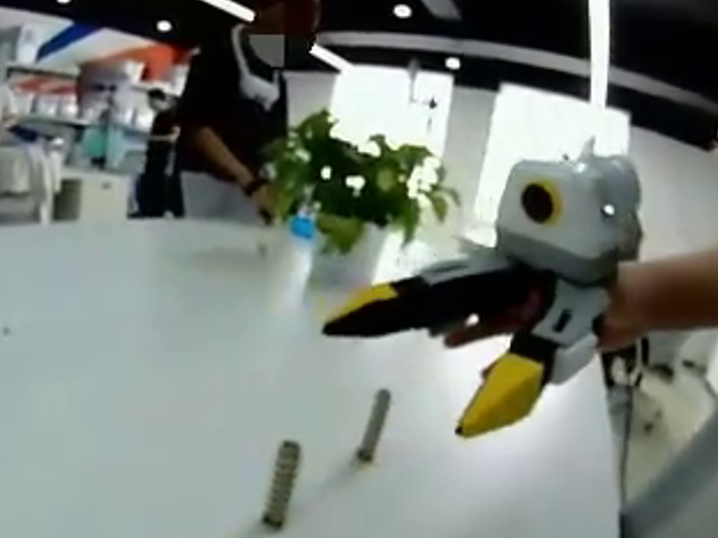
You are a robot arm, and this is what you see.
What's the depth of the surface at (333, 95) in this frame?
Approximately 581.1 centimetres.
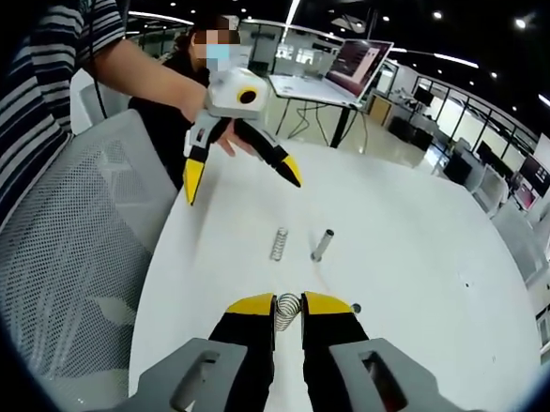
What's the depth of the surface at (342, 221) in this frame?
Approximately 34.4 centimetres.
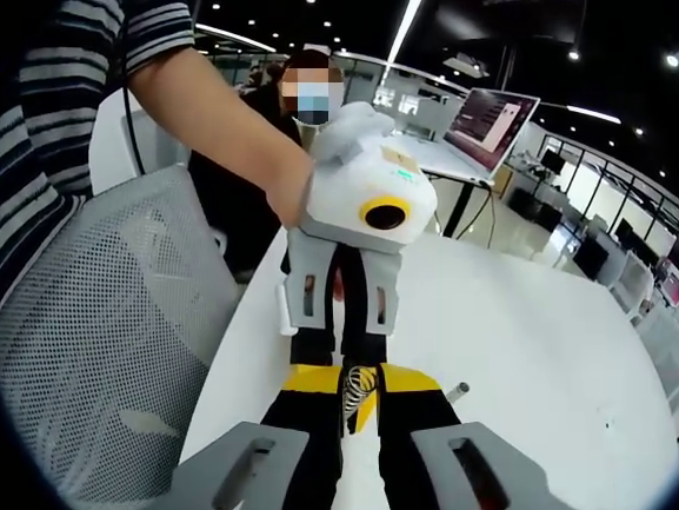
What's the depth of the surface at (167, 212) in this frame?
Approximately 19.4 centimetres.
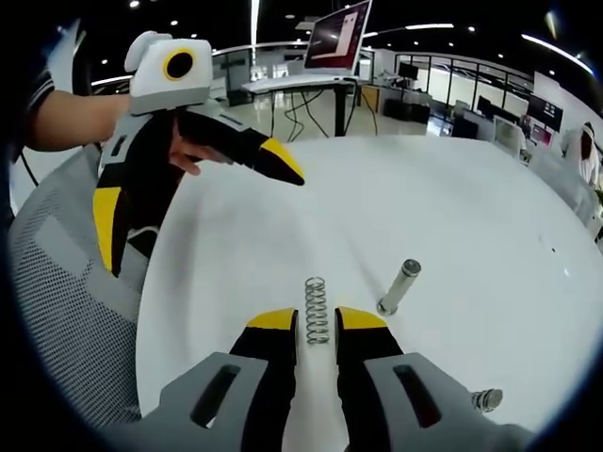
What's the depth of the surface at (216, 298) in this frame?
Approximately 14.8 centimetres.
